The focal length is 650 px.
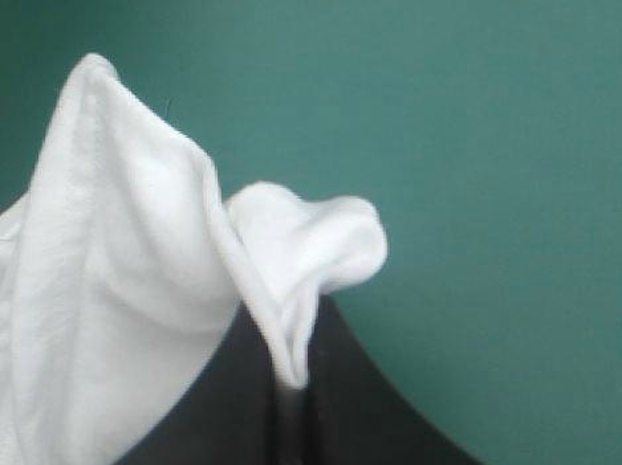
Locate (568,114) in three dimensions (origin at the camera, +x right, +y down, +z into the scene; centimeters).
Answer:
(9.8, -4.5, 25.4)

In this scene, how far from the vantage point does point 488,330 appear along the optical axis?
9.48 inches

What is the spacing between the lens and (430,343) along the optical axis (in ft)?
0.787

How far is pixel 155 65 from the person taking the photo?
25.8 cm

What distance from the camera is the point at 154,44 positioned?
0.260m

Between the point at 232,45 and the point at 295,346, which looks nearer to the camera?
the point at 295,346

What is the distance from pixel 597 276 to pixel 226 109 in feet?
0.492

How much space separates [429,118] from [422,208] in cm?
3.6

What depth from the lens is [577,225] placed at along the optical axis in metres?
0.247

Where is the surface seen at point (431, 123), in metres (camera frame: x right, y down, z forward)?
(0.047, -0.042, 0.254)

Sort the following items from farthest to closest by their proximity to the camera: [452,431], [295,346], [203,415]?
[452,431] → [295,346] → [203,415]

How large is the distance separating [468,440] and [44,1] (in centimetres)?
23.6

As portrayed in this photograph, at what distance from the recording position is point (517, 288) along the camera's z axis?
0.798 feet

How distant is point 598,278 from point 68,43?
22.3 cm

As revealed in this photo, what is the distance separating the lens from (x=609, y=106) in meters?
0.255

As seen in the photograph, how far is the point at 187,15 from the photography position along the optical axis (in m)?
0.262

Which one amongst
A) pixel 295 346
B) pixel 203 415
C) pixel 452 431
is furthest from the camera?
pixel 452 431

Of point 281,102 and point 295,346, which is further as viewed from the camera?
point 281,102

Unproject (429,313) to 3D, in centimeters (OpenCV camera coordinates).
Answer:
(4.2, 2.9, 24.2)

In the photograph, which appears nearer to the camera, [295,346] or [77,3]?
[295,346]

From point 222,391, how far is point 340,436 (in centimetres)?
1.8

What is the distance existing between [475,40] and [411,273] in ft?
0.319

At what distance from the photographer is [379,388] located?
0.089 m
